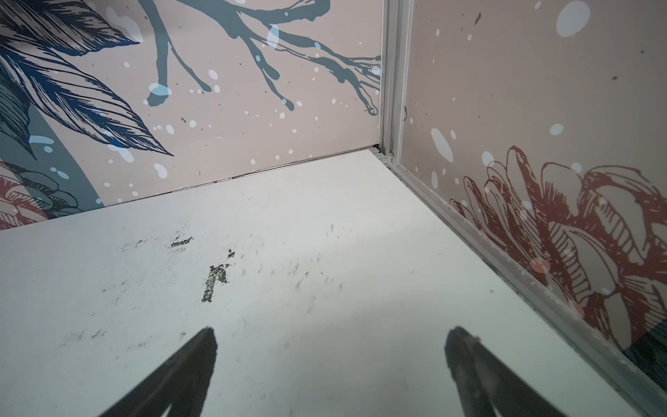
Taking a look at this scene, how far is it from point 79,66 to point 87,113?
6.2 centimetres

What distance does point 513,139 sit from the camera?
0.871 ft

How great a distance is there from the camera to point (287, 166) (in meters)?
0.498

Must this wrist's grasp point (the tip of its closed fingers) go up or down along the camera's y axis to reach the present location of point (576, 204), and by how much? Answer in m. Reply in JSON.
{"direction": "up", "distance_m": 0.051}

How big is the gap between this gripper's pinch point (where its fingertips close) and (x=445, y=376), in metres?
0.137

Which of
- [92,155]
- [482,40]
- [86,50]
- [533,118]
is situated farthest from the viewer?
[92,155]

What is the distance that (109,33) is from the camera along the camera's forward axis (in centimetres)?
33.2

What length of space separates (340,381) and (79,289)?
12.12 inches

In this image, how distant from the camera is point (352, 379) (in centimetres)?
17.9

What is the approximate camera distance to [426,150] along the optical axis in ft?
1.390

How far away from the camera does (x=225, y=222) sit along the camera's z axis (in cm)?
33.7

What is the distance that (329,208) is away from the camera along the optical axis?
0.342 metres

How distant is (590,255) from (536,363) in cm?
12.1

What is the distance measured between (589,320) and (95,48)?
687 mm

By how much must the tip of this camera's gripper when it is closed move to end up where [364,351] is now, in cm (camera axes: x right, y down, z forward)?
(2.7, 6.3, 9.9)

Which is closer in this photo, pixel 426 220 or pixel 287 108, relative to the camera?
pixel 426 220

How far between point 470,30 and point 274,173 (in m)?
0.347

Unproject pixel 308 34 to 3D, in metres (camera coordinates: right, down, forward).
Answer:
(-0.042, -0.271, 0.395)

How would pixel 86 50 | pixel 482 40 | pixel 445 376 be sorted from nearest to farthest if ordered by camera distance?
1. pixel 445 376
2. pixel 482 40
3. pixel 86 50

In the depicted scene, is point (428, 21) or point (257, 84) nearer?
point (428, 21)

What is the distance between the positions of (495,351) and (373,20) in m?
0.471

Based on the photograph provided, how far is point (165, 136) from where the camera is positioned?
1.353ft

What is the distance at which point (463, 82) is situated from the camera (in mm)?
312

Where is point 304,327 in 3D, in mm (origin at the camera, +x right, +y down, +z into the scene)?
(-26, 104, 212)

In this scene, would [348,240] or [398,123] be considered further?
[398,123]

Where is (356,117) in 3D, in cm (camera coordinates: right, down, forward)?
(5.0, -17.1, 49.0)

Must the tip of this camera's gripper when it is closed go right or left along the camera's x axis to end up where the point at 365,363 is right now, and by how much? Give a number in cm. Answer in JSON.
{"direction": "right", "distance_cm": 2.7}
